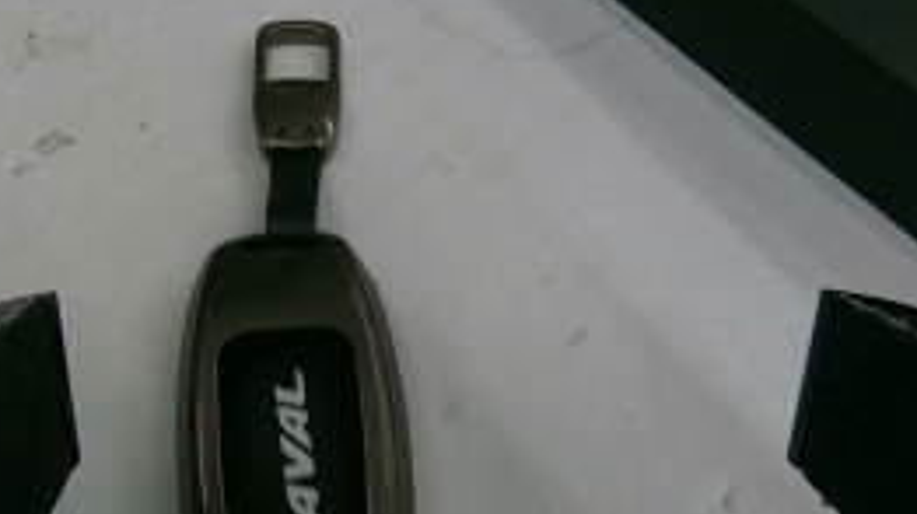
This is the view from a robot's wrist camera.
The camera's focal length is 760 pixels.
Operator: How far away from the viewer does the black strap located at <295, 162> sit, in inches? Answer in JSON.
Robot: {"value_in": 6.7}
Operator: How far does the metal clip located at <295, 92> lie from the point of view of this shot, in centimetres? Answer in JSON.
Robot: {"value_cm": 17.8}
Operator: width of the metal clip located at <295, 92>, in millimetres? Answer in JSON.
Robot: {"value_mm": 19}
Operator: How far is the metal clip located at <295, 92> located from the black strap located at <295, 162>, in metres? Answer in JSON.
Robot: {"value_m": 0.020}
